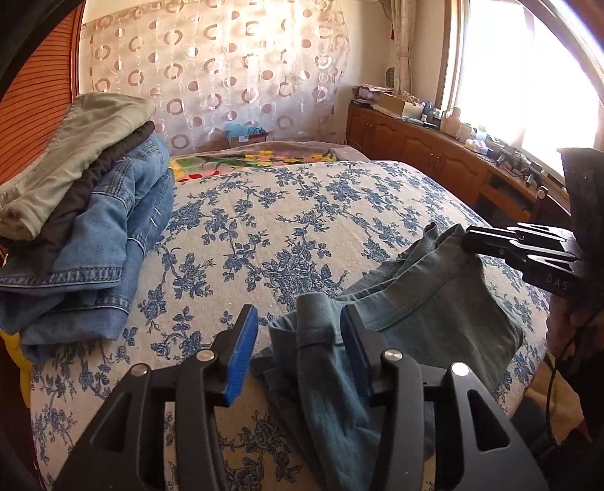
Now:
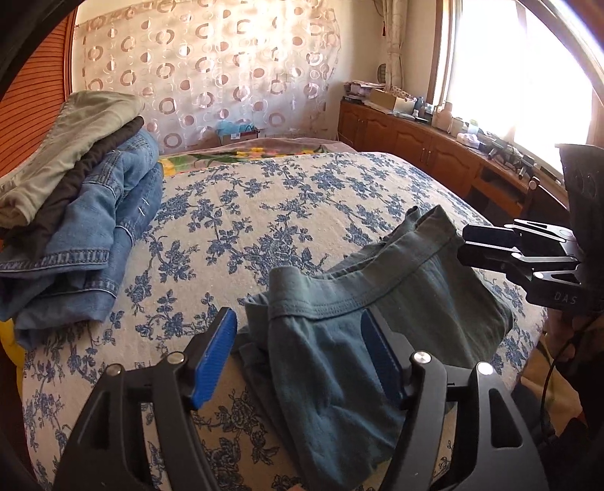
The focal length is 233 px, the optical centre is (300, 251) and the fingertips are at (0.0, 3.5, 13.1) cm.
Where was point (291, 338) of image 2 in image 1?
[319, 365]
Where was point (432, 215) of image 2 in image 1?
[452, 234]
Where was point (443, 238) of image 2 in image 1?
[463, 257]
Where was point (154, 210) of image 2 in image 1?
[165, 220]
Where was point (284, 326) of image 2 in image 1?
[313, 353]
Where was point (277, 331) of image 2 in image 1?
[306, 359]
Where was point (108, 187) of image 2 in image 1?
[119, 198]
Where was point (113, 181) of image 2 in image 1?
[124, 192]
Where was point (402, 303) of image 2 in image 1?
[423, 324]
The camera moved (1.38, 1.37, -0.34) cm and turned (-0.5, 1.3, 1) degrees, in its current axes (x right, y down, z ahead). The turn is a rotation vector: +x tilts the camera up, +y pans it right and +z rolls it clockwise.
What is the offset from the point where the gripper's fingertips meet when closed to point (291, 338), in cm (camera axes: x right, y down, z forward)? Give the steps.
In image 1: (319, 365)
Lens distortion: too large to triangulate
Depth ≈ 11.4 cm
Right of the camera ≈ -0.4 cm
Down from the camera ≈ 4.5 cm
Offset = (right, down, depth) - fingertips = (-0.4, 4.5, 11.4) - (0.0, 3.5, 13.1) = (-0.4, 1.0, -1.7) cm
Between the fingers? yes
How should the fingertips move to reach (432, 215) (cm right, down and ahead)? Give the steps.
In image 1: (452, 234)
Lens distortion: too large to triangulate
Depth ≈ 18.8 cm
Right of the camera ≈ 12.3 cm
Down from the camera ≈ -3.3 cm
Offset = (right, down, depth) - fingertips = (12.3, -3.3, 18.8) - (0.0, 3.5, 13.1) = (12.3, -6.8, 5.7) cm
Between the fingers? no
